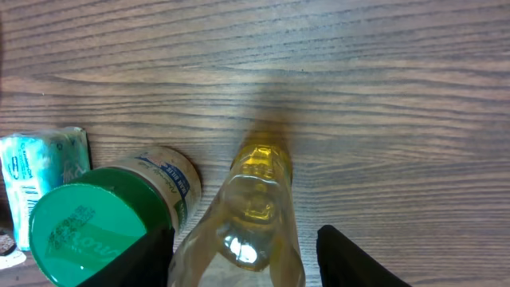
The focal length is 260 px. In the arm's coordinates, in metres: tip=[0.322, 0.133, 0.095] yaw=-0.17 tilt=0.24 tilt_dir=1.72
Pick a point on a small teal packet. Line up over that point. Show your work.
Small teal packet: pixel (43, 155)
Where the gripper would land: (263, 161)
Offset right in the picture ≈ -0.140 m
Offset up in the picture ≈ 0.011 m
Picture right, in the arm's axes = (cos(yaw), sin(yaw)) = (cos(-0.17), sin(-0.17)) = (0.986, -0.169)
Picture up, in the arm's axes = (-sin(yaw), cos(yaw)) = (0.169, 0.986)
Move = offset right × picture right + offset up × picture up = -0.140 × (0.986, -0.169) + 0.011 × (0.169, 0.986) = (-0.136, 0.035) m
Target = tip + move = (0.322, 0.133) + (-0.136, 0.035) = (0.186, 0.168) m
Length of the move = √((-0.136)² + 0.035²) = 0.140 m
Lined up already (within 0.02 m)? 0.140 ≥ 0.02, so no
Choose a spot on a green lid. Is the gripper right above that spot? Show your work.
Green lid: pixel (98, 212)
Where the gripper would land: (263, 161)
Offset right in the picture ≈ -0.075 m
Offset up in the picture ≈ -0.005 m
Picture right, in the arm's axes = (cos(yaw), sin(yaw)) = (cos(-0.17), sin(-0.17)) = (0.986, -0.169)
Picture up, in the arm's axes = (-sin(yaw), cos(yaw)) = (0.169, 0.986)
Move = offset right × picture right + offset up × picture up = -0.075 × (0.986, -0.169) + (-0.005) × (0.169, 0.986) = (-0.075, 0.008) m
Target = tip + move = (0.322, 0.133) + (-0.075, 0.008) = (0.247, 0.141) m
Length of the move = √((-0.075)² + 0.008²) = 0.075 m
Lined up (within 0.02 m)? 0.075 ≥ 0.02, so no
